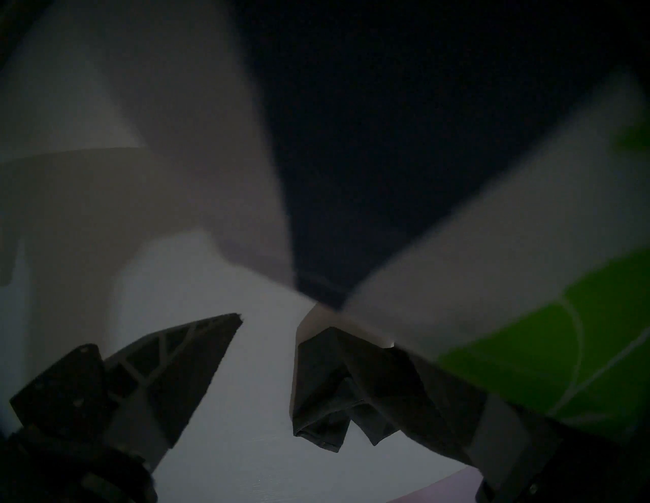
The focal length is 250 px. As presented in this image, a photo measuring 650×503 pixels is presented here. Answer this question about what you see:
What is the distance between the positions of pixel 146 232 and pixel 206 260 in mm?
91

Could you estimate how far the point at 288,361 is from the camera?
0.912 ft

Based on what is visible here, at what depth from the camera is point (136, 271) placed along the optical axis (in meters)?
0.278

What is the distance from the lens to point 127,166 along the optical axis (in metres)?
0.346

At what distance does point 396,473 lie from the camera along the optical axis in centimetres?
24.1

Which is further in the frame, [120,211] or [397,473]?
[120,211]

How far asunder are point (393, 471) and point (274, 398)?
0.541 ft

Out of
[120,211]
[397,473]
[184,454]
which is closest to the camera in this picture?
[184,454]

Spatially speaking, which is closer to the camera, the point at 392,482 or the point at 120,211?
the point at 392,482

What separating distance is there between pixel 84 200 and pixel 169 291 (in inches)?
7.94

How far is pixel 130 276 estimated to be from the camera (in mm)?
273

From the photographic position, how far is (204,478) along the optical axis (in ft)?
0.645

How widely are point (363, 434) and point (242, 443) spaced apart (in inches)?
5.24

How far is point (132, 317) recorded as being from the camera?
9.96 inches

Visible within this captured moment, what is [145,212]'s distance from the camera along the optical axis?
1.045 feet

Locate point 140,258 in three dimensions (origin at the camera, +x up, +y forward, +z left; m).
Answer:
(-0.013, 0.287, 0.226)

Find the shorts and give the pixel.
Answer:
(527, 351)

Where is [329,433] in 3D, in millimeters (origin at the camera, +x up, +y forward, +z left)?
(-195, 238, -8)
